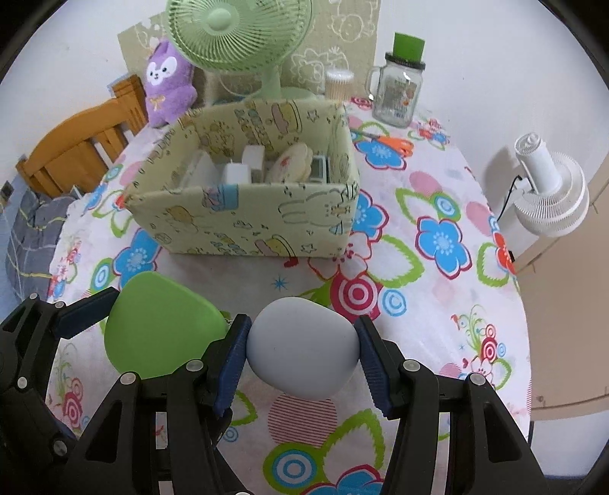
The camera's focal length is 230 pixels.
[request] Which would the camera see as farther away: the patterned box at 244,213 or the point at 134,145? Return JSON.
[reply] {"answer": "point at 134,145"}
[request] How far does the point at 389,323 lie from the point of view of this shot in millimeters? A rough figure will do. Return JSON.
[reply] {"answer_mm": 201}
[request] Give me the depth of the point at 462,211. Measure in millimeters. A rough figure will do. Return JSON.
[reply] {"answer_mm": 267}
[request] How far is the point at 389,323 to the patterned box at 244,213 in millimeters? A rough figure will do. Return JSON.
[reply] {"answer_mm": 158}
[request] Which is closer to where the photo was taken from, the point at 196,209 or the point at 332,114? Return JSON.
[reply] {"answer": "point at 196,209"}
[request] What's the range from the camera to the point at 254,242 in millimeters? A rough figure will do. Return JSON.
[reply] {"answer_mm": 205}
